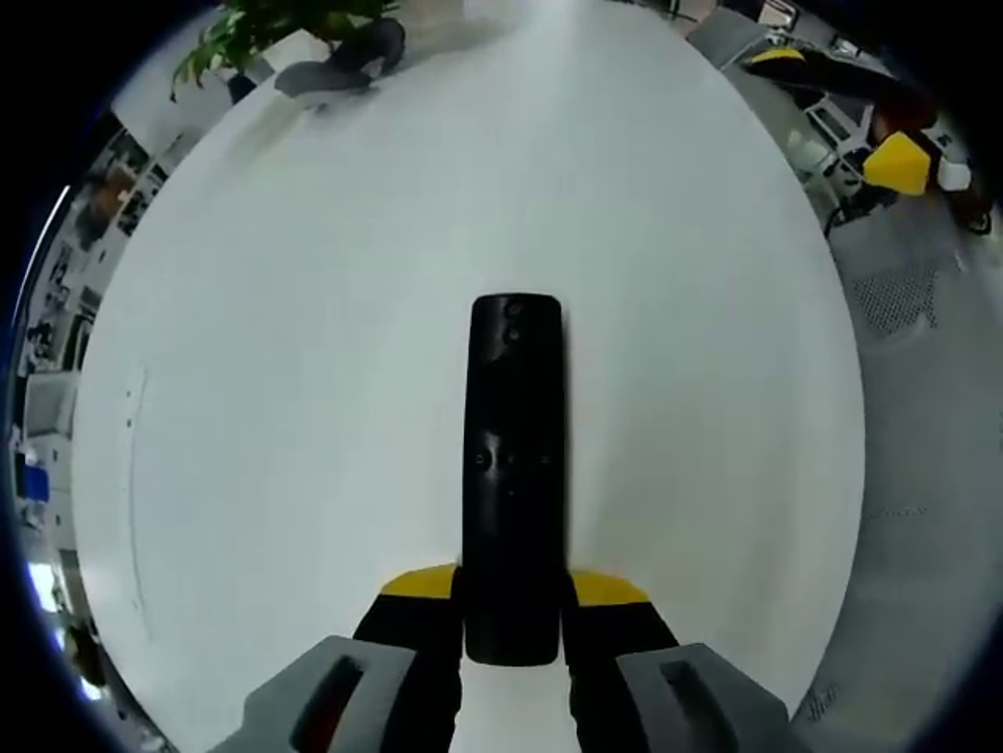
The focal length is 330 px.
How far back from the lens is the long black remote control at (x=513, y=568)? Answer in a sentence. The estimated depth of the long black remote control at (x=513, y=568) from the camera is 0.103 m.
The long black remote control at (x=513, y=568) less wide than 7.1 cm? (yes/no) Yes.
